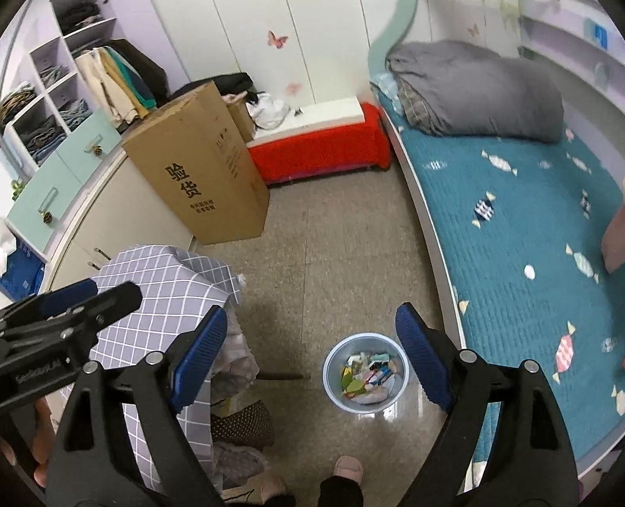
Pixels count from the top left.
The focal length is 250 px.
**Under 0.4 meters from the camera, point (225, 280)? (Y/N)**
N

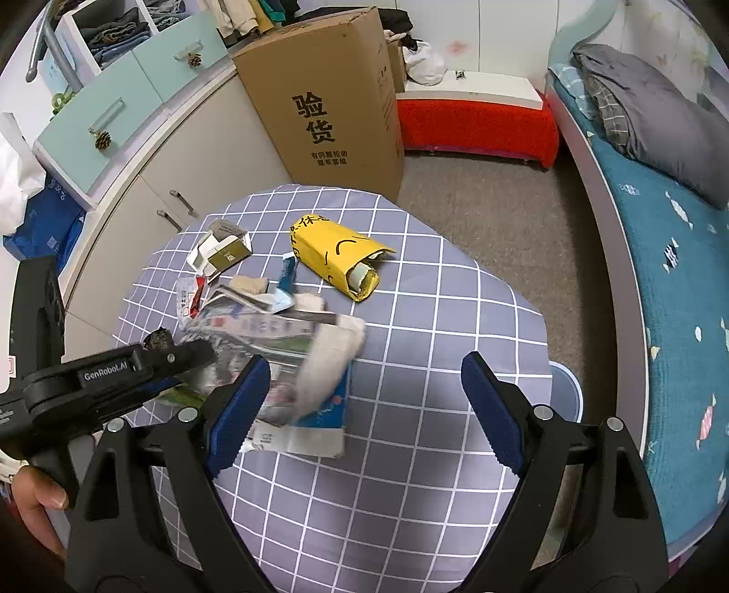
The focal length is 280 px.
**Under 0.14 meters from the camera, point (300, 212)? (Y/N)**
N

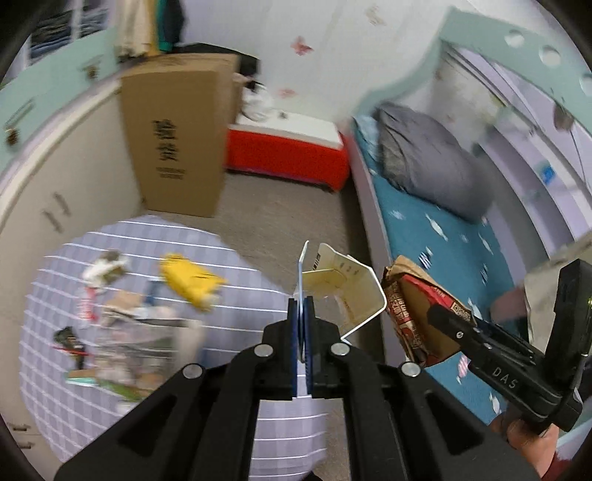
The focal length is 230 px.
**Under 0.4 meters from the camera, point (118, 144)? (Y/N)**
N

